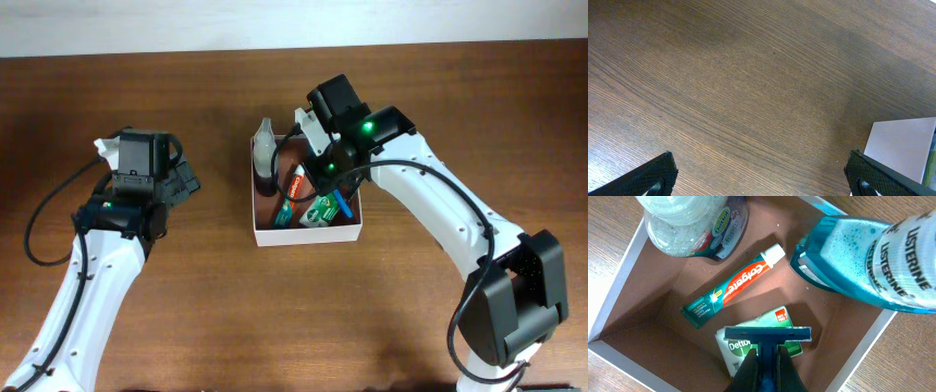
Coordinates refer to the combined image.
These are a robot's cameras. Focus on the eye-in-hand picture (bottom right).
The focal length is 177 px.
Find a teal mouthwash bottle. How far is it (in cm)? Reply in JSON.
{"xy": [865, 261], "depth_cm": 7.7}
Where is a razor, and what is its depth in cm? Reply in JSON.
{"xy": [767, 334], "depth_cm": 8.4}
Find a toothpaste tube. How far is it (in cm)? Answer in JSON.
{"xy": [732, 285], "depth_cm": 20.4}
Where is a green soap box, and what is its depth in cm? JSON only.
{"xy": [775, 316], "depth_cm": 19.6}
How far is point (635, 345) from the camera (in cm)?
17.5
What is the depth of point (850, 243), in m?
0.079
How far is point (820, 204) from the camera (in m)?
0.128
